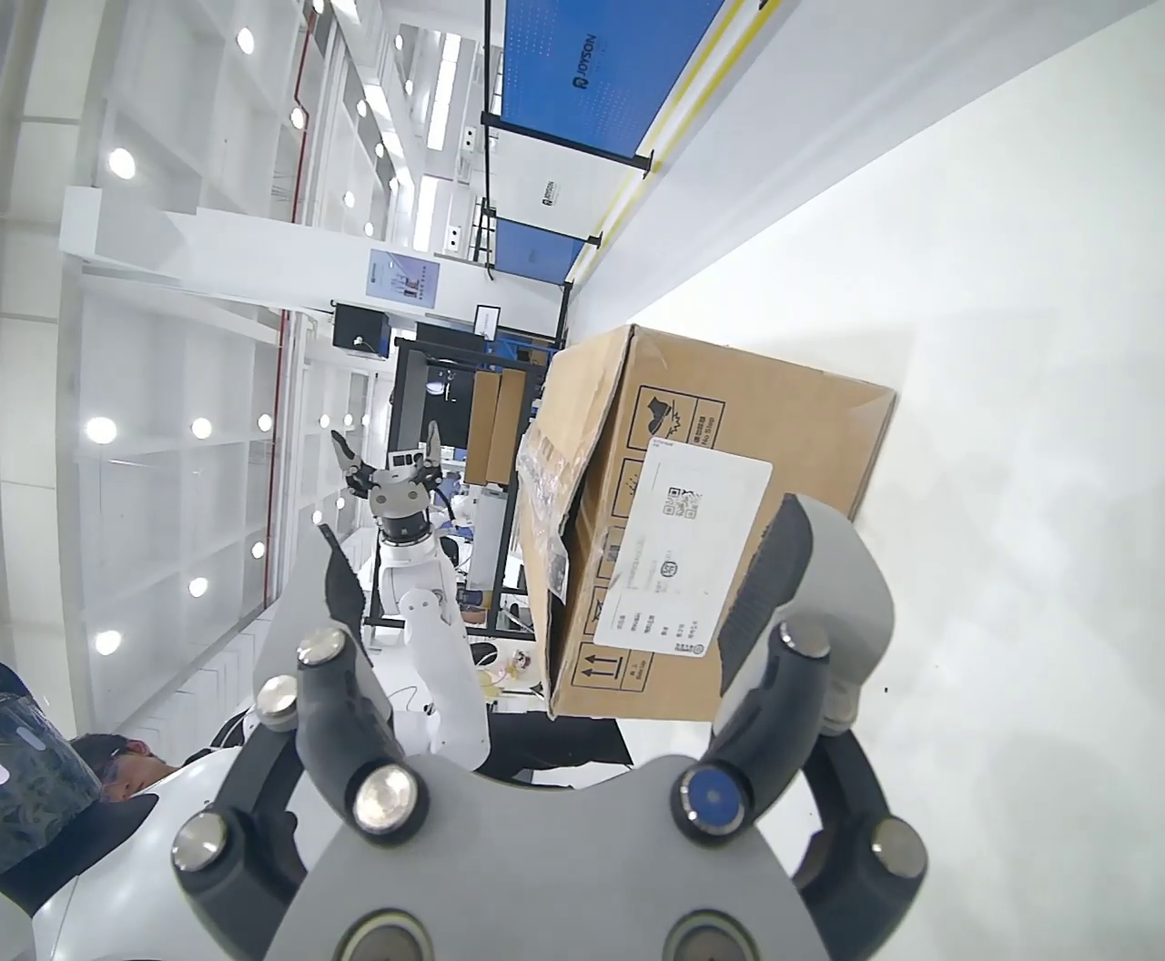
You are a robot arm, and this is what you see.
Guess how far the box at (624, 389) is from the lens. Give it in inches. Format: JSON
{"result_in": 8.8}
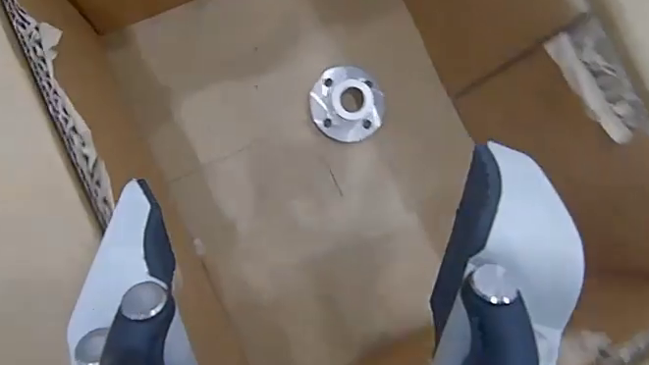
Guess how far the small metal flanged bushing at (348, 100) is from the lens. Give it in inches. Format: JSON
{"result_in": 13.9}
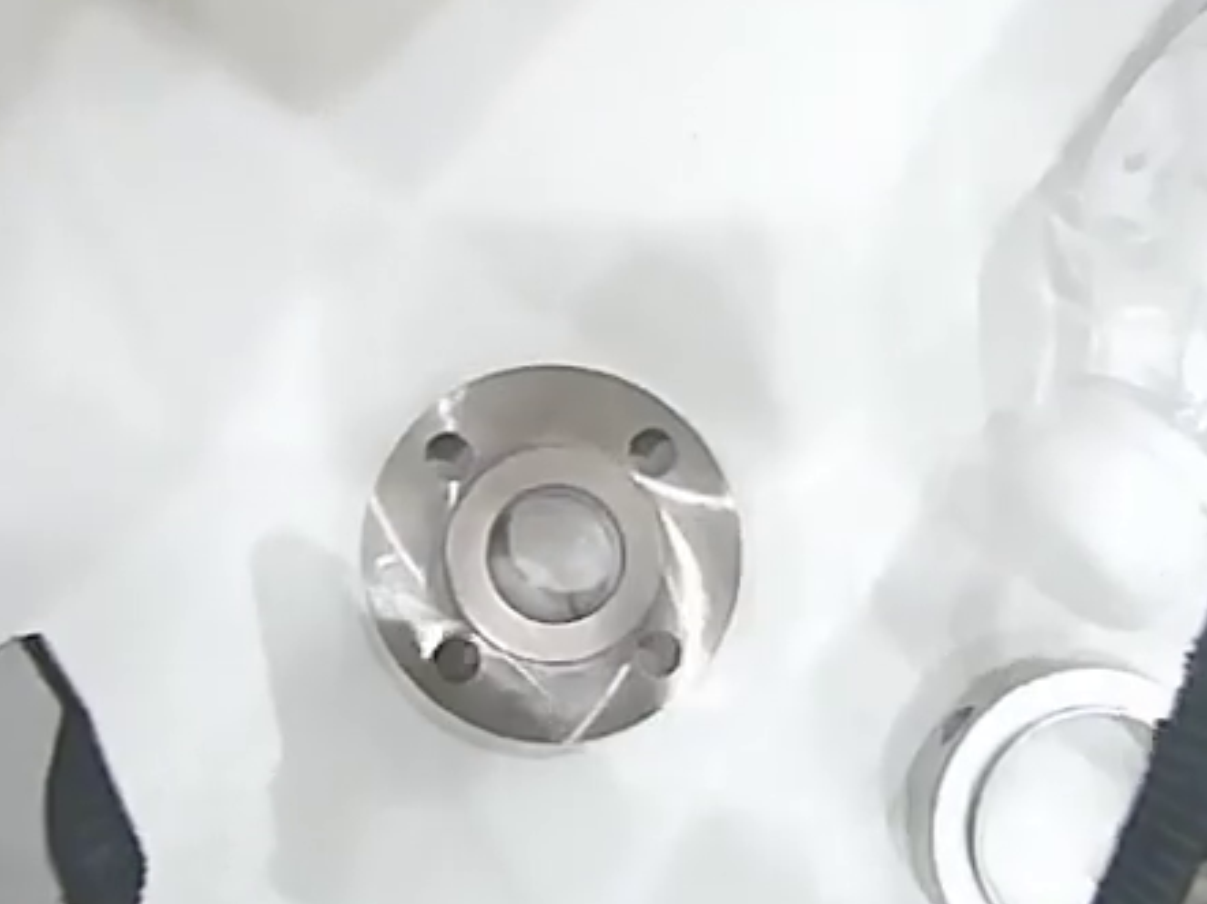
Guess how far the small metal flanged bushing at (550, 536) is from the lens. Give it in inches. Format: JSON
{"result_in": 7.7}
